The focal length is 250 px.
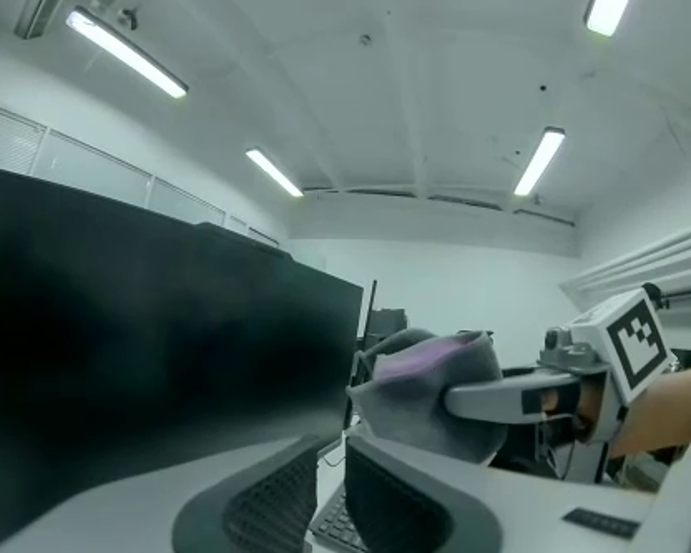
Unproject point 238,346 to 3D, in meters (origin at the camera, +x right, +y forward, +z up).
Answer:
(-0.114, 0.245, -0.073)

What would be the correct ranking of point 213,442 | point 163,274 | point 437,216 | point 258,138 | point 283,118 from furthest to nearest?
point 437,216, point 258,138, point 283,118, point 213,442, point 163,274

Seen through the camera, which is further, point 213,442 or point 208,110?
point 208,110

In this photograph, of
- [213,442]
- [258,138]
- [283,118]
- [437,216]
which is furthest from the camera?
[437,216]

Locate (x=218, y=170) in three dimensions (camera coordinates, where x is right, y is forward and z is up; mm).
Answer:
(-1709, 3146, 1509)

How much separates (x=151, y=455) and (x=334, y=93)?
3476 millimetres

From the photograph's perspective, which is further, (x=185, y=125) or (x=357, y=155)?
(x=357, y=155)

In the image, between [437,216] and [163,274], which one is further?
[437,216]

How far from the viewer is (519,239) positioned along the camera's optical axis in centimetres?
384.9

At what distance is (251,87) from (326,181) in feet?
7.739

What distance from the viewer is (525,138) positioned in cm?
260.9

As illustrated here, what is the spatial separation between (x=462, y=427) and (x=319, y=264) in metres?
4.462

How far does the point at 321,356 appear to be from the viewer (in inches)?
14.95

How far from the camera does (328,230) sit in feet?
15.574

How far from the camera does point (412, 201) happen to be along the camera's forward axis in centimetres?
449.6

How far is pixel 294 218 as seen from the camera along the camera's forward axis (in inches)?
196.46

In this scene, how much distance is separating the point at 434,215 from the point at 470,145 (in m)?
1.442

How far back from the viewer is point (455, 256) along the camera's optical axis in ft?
13.283

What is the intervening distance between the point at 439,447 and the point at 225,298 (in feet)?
0.781

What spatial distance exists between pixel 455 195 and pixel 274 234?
10.791 feet

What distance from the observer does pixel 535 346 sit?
132.39 inches

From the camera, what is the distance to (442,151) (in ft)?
11.050

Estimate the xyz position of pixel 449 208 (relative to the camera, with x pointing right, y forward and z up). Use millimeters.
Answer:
(1821, 4293, 1228)
